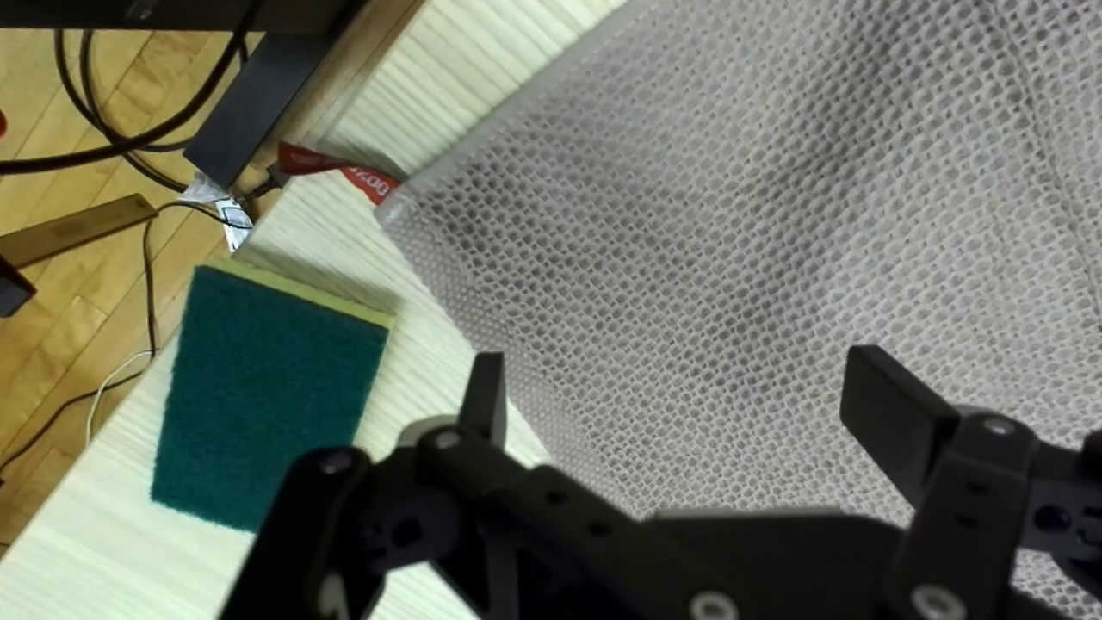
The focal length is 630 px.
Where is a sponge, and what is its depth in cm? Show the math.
Location: (281, 343)
Edge pixels: (173, 373), (352, 435)
Size in pixels = sqrt((352 - 173)**2 + (435 - 373)**2) = 189 px
Physical size ~ 6.9 cm
Depth = focal length * physical size / size in pixels = 630 * 6.9 / 189 = 23.0 cm
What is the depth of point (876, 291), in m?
0.226
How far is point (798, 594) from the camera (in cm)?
7.9
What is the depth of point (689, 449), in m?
0.267
